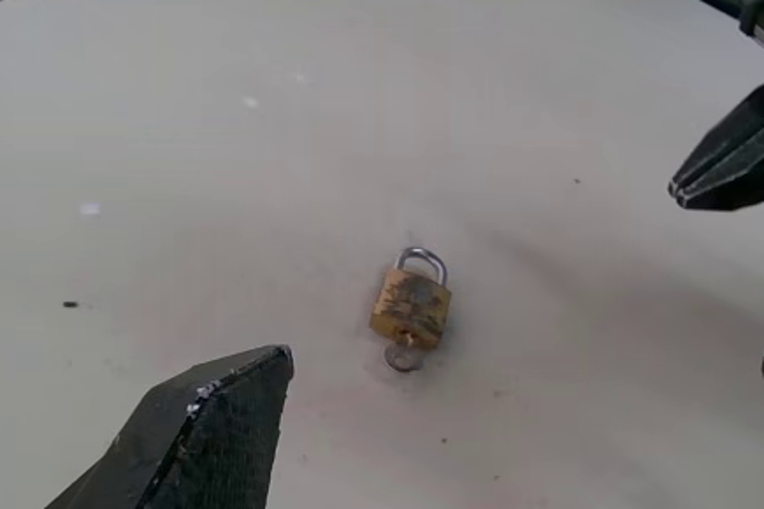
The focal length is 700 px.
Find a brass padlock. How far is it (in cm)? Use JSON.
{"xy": [413, 306], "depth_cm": 21.9}
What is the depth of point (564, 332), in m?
0.252
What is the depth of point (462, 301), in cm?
24.3
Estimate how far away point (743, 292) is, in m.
0.321
